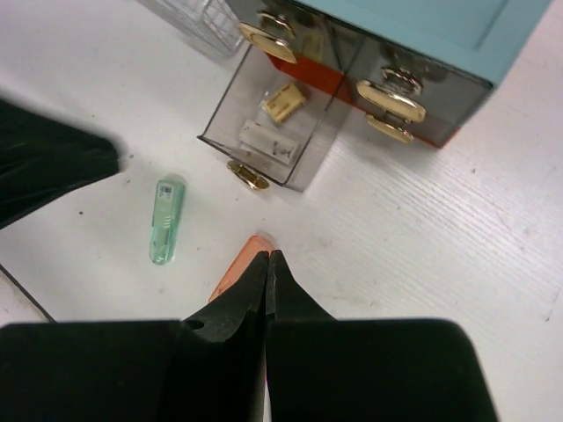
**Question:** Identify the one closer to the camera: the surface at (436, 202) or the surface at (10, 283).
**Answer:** The surface at (436, 202)

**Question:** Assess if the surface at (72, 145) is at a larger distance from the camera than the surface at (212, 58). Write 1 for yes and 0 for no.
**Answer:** 0

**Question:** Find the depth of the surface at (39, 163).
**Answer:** 15.3 cm

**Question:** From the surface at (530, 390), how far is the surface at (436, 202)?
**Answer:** 15.9 cm

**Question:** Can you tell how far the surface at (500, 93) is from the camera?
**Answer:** 27.2 cm

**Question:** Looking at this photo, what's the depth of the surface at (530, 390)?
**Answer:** 26.3 cm

